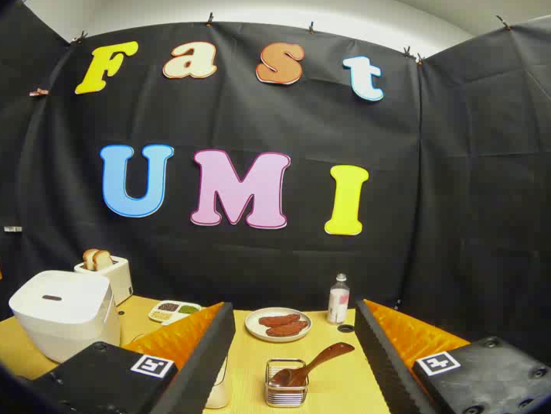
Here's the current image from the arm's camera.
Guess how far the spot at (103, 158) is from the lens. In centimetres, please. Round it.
79 cm
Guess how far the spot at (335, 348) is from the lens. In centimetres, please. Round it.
35 cm
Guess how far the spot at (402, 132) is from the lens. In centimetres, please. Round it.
97 cm
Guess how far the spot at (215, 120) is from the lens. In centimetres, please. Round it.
86 cm
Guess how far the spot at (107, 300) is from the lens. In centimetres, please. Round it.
42 cm
